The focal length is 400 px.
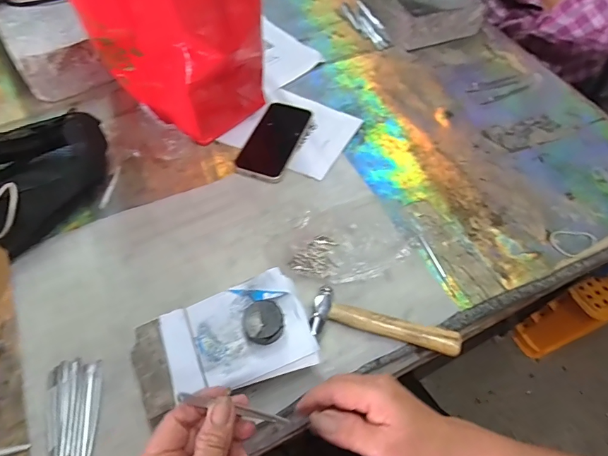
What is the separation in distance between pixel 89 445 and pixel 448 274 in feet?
1.354

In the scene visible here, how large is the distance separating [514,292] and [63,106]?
69.1 cm

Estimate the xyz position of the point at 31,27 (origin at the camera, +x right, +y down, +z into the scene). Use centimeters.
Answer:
(-39.9, -29.4, 57.9)

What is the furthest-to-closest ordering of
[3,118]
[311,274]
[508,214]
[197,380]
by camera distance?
[3,118] > [508,214] > [311,274] > [197,380]

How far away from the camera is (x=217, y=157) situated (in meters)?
0.560

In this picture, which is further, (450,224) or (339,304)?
(450,224)

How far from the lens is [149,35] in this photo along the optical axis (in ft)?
1.503

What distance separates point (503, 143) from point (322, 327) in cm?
39.7

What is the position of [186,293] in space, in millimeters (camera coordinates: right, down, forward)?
(-135, 75, 454)

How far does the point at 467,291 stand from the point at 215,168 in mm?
364

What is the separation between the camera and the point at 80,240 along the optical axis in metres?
0.482

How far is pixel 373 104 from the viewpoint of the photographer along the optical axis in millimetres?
624

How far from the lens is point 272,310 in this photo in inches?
15.00

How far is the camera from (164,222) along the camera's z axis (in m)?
0.504

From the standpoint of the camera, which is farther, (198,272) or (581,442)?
(581,442)

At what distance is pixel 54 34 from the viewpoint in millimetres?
567

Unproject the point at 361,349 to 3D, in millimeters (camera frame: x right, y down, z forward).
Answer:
(61, 127, 416)

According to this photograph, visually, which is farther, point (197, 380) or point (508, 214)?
point (508, 214)

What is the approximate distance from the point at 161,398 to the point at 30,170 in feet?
1.228

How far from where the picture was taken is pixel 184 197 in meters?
0.523

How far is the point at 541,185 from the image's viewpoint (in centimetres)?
54.6

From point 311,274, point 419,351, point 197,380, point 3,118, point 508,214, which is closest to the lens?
point 197,380

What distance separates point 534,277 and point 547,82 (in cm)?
37.7
